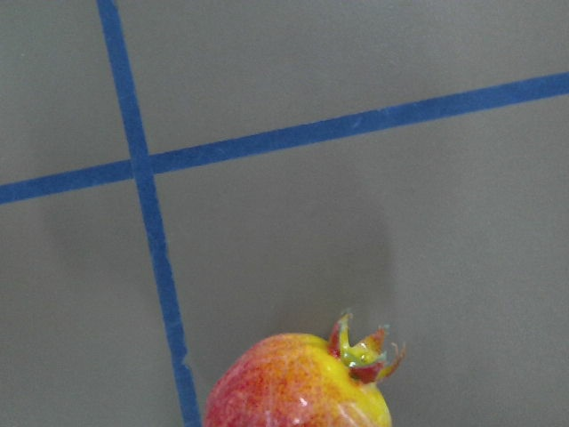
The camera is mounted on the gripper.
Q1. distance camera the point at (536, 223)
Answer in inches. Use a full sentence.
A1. Relative to the camera, the point at (536, 223) sits at a depth of 7.6 in.

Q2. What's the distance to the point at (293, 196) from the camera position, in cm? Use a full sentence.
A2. The camera sees the point at (293, 196) at a depth of 20.4 cm.

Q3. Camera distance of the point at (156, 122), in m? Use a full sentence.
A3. Measured from the camera, the point at (156, 122) is 0.208 m away.

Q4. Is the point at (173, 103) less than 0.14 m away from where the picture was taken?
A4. no

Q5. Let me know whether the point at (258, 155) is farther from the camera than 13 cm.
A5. yes

